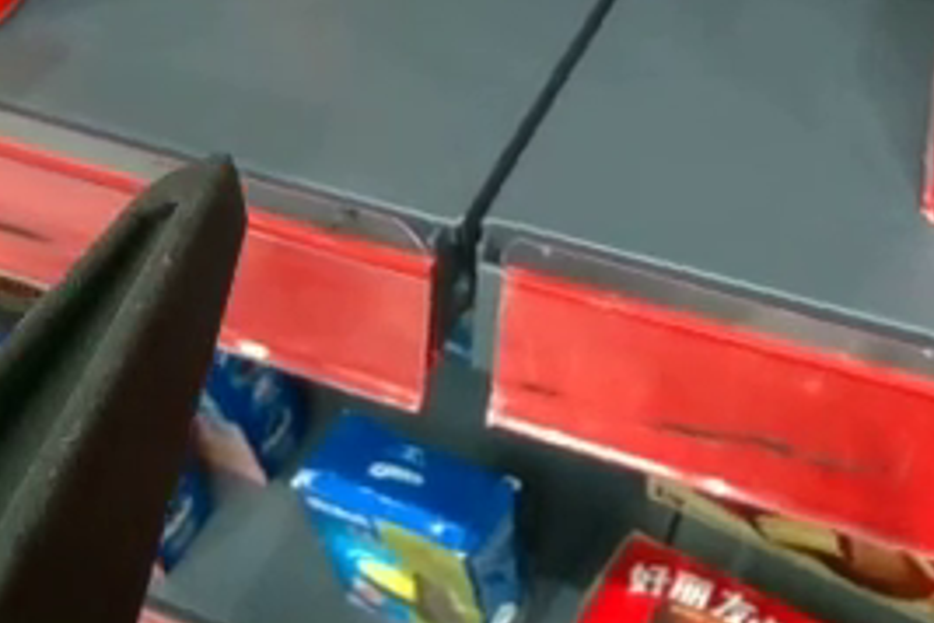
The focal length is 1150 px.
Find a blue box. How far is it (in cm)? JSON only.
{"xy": [414, 512], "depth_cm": 54.3}
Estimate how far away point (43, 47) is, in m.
0.335
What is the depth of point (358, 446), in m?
0.562
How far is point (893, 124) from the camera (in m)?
0.299
